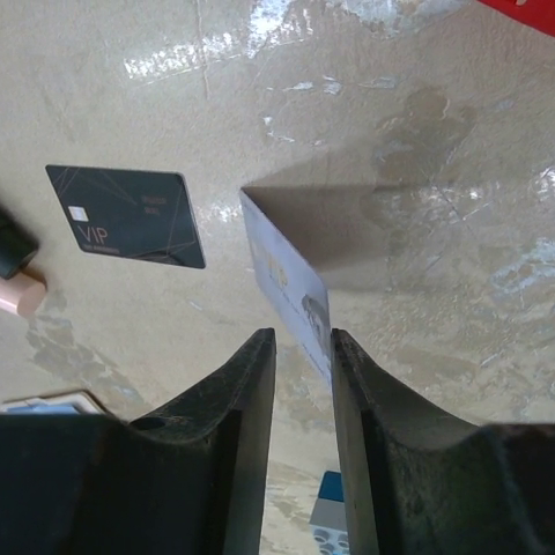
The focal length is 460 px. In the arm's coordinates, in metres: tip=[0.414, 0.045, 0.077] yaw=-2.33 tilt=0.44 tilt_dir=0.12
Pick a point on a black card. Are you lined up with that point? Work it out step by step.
Black card: at (125, 213)
Where the gripper would land: (320, 303)
Error right in the image ≈ -0.121 m
Error up in the image ≈ -0.003 m
Image right, in the arm's axes = (cos(yaw), sin(yaw)) = (cos(-2.33), sin(-2.33)) = (-0.688, -0.725)
Image up, in the arm's axes = (-sin(yaw), cos(yaw)) = (0.725, -0.688)
Move = error right × image right + error up × image up = -0.121 × (-0.688, -0.725) + (-0.003) × (0.725, -0.688) = (0.081, 0.090) m
New position = tip + move = (0.414, 0.045) + (0.081, 0.090) = (0.495, 0.135) m
Length of the move = √(0.081² + 0.090²) = 0.121 m
Lined up (within 0.02 m)? 0.121 ≥ 0.02, so no
